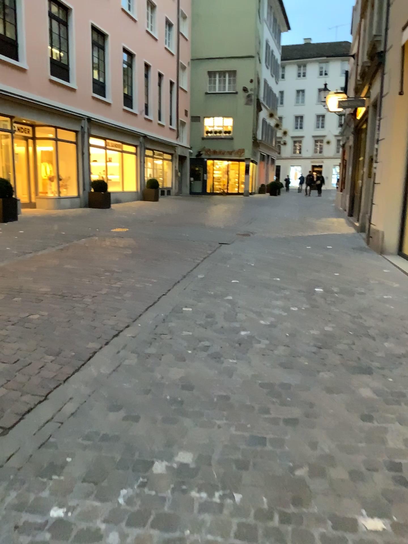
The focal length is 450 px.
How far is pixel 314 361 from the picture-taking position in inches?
125

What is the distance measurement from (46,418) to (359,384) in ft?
6.06

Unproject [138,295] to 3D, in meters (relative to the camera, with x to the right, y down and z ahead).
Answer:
(-0.70, 0.32, 4.89)

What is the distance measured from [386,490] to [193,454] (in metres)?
0.83

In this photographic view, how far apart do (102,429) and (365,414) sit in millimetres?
1403

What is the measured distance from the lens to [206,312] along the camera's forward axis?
172 inches

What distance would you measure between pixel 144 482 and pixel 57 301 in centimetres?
287

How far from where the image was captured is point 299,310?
4.43 m

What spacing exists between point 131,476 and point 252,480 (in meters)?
0.52

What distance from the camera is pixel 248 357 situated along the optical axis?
326cm

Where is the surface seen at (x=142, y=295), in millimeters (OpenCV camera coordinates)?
(-658, 318, 4902)

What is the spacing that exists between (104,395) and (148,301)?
2050 millimetres

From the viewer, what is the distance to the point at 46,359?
3.15 meters

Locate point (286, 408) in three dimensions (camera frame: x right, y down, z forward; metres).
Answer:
(0.47, 0.79, 2.52)

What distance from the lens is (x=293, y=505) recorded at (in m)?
1.75

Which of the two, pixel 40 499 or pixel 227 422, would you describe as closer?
pixel 40 499

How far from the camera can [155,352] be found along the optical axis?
3.35 metres

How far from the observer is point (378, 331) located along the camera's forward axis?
149 inches

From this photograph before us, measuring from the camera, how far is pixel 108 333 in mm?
3721
